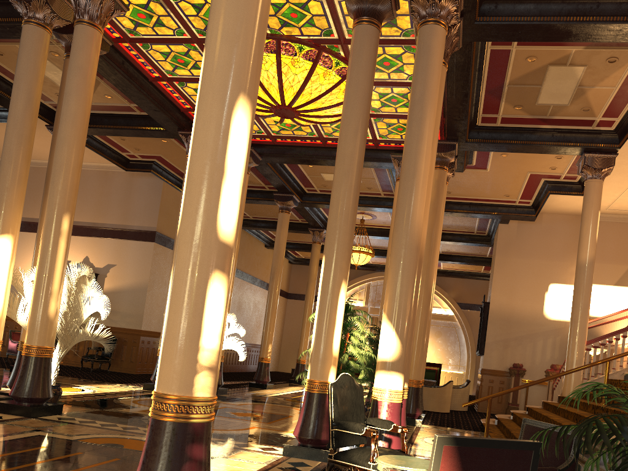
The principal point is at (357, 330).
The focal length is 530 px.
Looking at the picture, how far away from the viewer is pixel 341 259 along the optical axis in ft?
21.1

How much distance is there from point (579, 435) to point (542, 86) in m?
8.28

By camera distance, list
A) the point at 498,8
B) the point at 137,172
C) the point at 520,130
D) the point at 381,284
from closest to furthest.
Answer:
the point at 498,8 < the point at 520,130 < the point at 137,172 < the point at 381,284

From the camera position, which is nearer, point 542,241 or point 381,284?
point 542,241

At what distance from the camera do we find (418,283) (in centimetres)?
715

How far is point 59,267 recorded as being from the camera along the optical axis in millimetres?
7203

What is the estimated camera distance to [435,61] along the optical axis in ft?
21.0

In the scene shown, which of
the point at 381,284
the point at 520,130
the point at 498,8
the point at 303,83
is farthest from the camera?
the point at 381,284

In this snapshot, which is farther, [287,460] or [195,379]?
[287,460]

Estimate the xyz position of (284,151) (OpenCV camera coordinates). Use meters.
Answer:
(-1.82, -4.39, 13.05)

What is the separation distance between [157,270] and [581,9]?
13.3 metres

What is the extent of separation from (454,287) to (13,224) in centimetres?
2283

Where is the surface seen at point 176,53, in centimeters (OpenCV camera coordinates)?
(-323, -487, 938)

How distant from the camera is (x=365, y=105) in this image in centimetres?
656

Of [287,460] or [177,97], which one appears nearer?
[287,460]

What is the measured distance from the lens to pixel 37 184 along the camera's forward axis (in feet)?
55.7

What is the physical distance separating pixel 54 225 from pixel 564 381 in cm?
941

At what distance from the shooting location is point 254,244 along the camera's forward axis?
2383cm

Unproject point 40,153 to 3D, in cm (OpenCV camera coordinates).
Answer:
(-971, -540, 1627)

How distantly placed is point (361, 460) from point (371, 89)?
462 centimetres

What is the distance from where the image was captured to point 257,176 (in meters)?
15.7

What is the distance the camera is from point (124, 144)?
14.3 meters

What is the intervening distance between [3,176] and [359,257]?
12056mm
